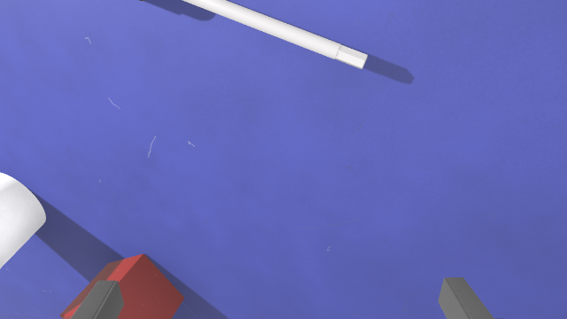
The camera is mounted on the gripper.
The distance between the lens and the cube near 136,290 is 24.1 cm.
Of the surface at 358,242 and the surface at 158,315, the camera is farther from the surface at 158,315.
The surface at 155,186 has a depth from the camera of 20.8 cm.
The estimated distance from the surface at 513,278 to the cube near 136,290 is 22.5 cm.
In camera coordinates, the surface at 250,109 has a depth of 15.6 cm.
